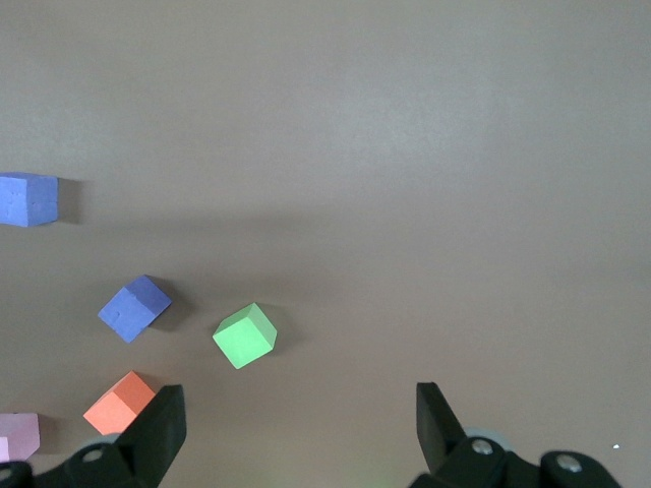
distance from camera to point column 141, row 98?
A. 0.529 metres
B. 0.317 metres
A

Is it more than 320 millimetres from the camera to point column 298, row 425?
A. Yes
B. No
A

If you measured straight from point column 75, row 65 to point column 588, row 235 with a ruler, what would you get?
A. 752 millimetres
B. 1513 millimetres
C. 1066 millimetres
A

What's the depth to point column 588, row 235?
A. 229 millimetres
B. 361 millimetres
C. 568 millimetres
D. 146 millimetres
C

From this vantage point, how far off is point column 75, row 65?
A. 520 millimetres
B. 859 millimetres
A

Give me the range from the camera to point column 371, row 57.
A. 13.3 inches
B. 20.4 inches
B

